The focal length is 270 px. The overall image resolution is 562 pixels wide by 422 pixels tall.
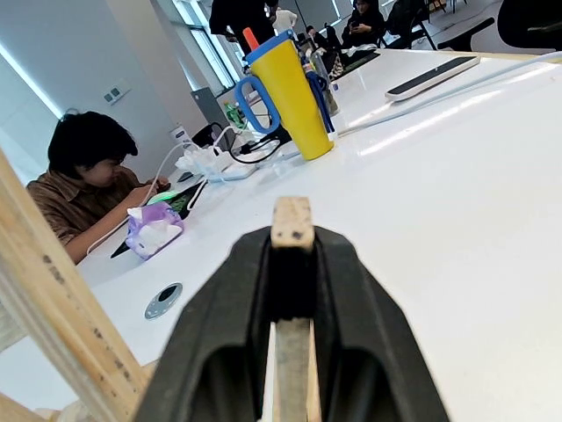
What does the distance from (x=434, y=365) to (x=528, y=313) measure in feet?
0.20

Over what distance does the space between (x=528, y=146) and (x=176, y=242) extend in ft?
1.76

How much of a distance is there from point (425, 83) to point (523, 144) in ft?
1.01

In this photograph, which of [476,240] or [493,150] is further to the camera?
[493,150]

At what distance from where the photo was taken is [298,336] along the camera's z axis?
90 mm

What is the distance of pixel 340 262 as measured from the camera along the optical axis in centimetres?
7.0

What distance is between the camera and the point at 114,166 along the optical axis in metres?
1.00

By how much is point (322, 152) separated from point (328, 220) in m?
0.23

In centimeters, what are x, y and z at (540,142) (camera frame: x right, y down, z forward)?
(23.6, -7.5, 24.3)

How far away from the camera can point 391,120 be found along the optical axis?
0.48 metres

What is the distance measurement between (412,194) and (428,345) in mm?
165

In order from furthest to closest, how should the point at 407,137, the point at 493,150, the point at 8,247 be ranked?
the point at 407,137 > the point at 493,150 > the point at 8,247

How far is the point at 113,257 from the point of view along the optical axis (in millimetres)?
680

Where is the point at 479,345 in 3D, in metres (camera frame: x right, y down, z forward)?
(0.109, 0.067, 0.148)

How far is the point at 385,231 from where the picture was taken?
25.6 cm

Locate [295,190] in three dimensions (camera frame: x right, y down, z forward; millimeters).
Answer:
(18, -57, 441)

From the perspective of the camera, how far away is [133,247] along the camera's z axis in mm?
539

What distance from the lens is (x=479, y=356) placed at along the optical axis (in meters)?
0.14

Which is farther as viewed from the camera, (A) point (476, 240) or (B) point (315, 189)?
(B) point (315, 189)

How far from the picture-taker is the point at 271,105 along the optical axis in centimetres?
47.2

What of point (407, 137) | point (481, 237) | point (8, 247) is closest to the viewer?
point (8, 247)

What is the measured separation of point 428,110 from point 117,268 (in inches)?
26.57

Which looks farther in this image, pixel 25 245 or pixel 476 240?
pixel 476 240
